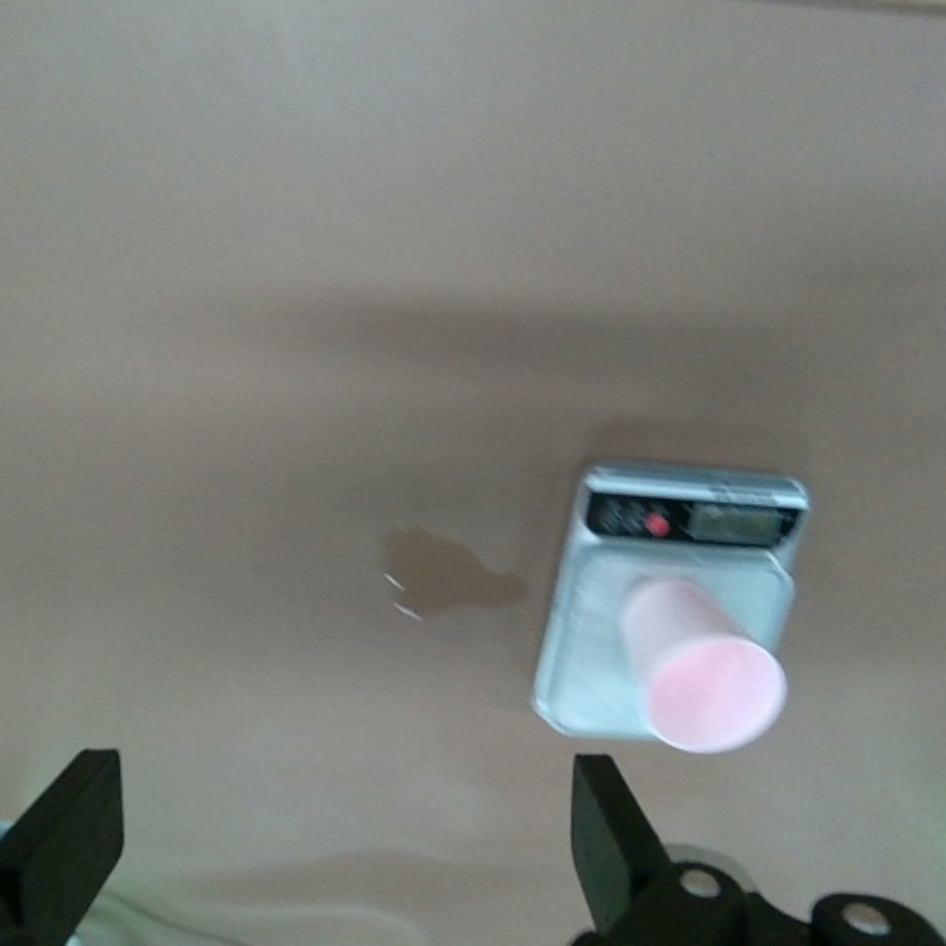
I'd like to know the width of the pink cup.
7.3 centimeters.
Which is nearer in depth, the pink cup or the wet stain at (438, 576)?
The pink cup.
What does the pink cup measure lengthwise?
10.5 centimeters.
